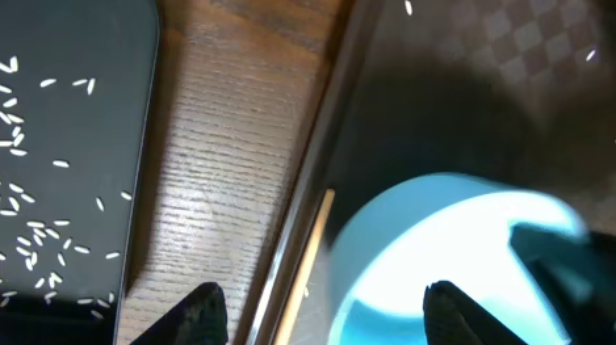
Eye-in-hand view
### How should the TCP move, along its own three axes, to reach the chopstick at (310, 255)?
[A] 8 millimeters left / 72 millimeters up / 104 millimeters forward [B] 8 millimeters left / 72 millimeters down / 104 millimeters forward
[B] 8 millimeters left / 72 millimeters down / 104 millimeters forward

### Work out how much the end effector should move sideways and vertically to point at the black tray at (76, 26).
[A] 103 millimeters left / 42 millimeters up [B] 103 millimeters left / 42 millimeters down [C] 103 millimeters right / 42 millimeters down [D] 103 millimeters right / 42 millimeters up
[A] 103 millimeters left / 42 millimeters up

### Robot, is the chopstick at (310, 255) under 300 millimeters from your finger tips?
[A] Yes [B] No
[A] Yes

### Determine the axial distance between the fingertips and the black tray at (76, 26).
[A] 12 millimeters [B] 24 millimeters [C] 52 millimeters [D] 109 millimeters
[D] 109 millimeters

